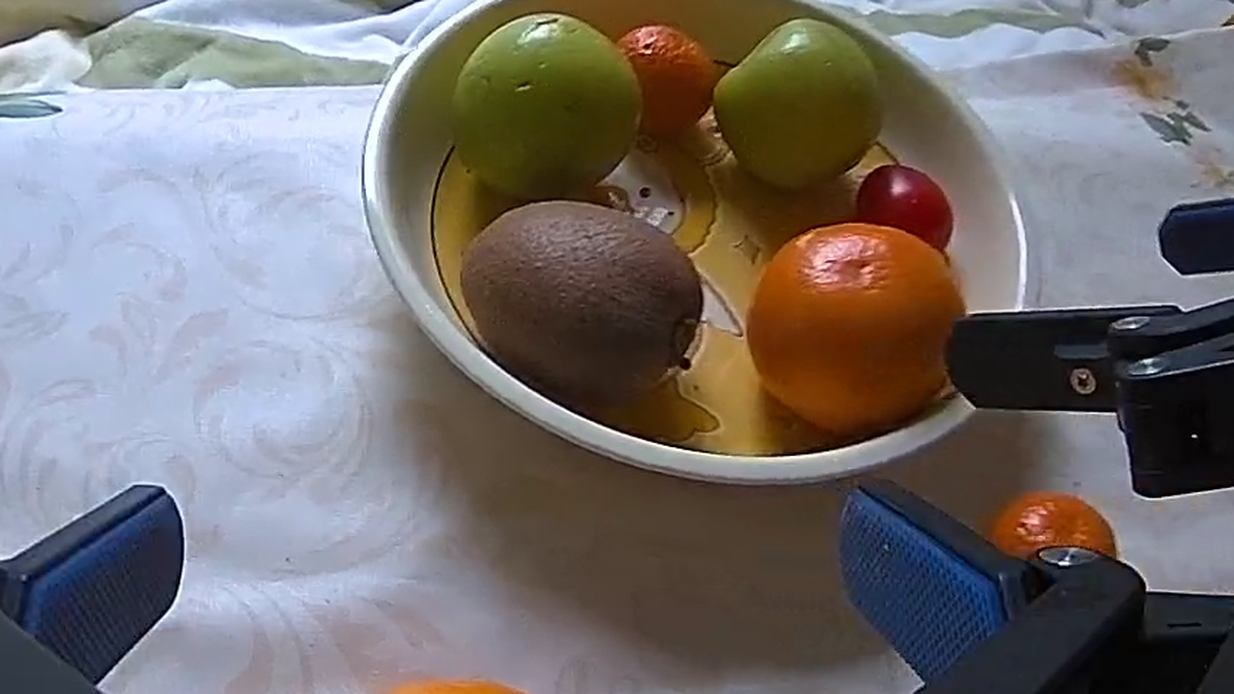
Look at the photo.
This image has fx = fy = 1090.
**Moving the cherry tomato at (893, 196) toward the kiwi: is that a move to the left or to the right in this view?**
left

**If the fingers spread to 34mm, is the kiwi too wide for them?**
Yes.

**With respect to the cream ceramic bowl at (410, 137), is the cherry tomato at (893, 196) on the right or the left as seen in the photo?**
right

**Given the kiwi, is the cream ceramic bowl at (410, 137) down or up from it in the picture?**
up

